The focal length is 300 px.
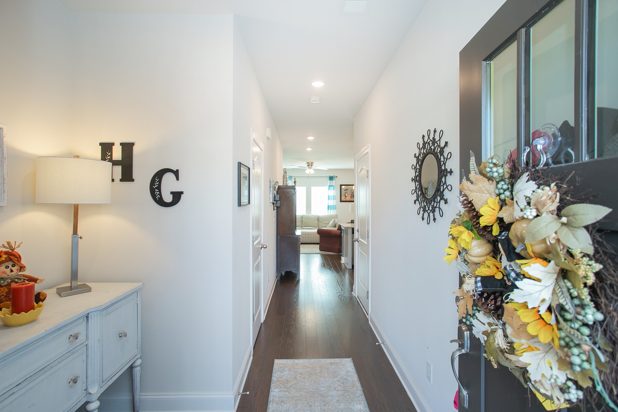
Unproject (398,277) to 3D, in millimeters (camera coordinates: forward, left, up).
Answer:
(2410, -724, -576)

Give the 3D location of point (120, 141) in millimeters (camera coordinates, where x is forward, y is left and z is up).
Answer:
(1961, 1241, 423)

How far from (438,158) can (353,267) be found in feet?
14.7

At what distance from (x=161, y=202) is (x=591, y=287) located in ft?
6.69

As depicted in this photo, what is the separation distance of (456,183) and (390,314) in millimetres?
1561

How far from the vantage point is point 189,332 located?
196 cm

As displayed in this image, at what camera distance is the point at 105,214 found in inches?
77.0

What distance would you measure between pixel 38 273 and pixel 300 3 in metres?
2.24

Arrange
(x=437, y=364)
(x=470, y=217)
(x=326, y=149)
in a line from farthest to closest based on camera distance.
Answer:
(x=326, y=149) > (x=437, y=364) > (x=470, y=217)

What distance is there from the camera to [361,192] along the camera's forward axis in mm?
4031

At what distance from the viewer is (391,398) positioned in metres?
2.08

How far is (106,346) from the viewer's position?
1544 mm

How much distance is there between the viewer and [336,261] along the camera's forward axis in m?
6.97

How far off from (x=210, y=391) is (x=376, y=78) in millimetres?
3005

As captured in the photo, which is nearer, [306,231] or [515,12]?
[515,12]

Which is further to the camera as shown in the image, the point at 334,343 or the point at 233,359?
the point at 334,343

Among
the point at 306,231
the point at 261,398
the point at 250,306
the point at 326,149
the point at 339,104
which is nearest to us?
the point at 261,398

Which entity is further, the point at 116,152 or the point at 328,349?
the point at 328,349

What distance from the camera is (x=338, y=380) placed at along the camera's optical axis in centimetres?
230

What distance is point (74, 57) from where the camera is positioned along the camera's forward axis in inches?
77.0

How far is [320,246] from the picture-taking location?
27.6ft

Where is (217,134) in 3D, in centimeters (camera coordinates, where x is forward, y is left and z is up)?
(196, 60, 47)

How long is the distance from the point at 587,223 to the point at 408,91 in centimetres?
195
